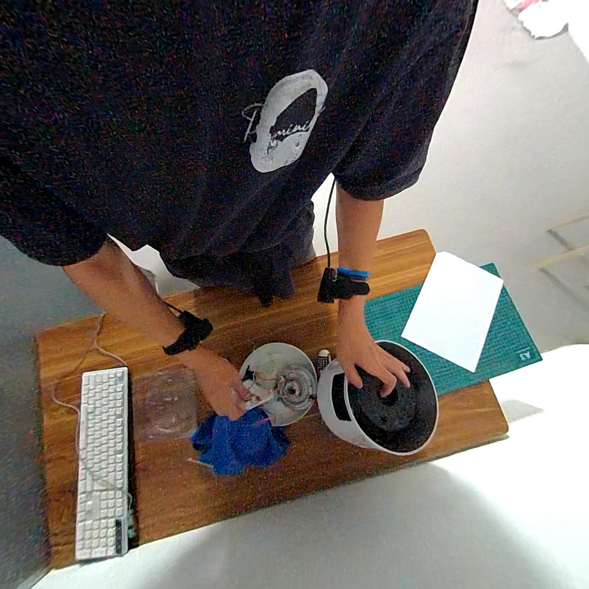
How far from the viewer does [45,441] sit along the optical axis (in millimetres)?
696

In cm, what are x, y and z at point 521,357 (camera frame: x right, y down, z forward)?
(61.8, 17.0, 68.6)

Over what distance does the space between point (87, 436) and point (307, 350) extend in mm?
616

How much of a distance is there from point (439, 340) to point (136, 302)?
2.493 ft

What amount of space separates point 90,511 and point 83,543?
0.07 m

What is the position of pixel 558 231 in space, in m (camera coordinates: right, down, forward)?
(1.642, -0.391, 1.569)

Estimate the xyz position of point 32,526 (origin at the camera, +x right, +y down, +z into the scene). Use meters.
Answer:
(-0.667, 0.590, 0.642)

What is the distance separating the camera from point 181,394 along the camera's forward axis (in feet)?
2.29

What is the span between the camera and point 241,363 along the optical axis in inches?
26.20

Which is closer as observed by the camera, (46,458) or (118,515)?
(118,515)

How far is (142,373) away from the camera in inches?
28.15

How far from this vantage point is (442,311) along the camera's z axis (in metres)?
0.76

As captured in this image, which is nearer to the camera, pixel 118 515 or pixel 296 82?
pixel 296 82

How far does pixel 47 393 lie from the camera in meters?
0.72

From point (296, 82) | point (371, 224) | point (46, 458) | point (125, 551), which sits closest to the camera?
point (296, 82)

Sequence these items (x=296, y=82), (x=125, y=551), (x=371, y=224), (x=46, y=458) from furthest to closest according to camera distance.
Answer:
1. (x=46, y=458)
2. (x=125, y=551)
3. (x=371, y=224)
4. (x=296, y=82)

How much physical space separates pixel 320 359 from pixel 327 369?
3.0 centimetres

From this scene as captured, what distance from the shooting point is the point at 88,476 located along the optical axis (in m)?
0.65

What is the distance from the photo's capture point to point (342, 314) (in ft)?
1.54

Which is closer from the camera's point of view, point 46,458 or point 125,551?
point 125,551

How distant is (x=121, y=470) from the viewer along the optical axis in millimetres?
646

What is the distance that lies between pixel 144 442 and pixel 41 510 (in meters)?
0.32

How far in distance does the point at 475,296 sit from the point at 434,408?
39.6 centimetres
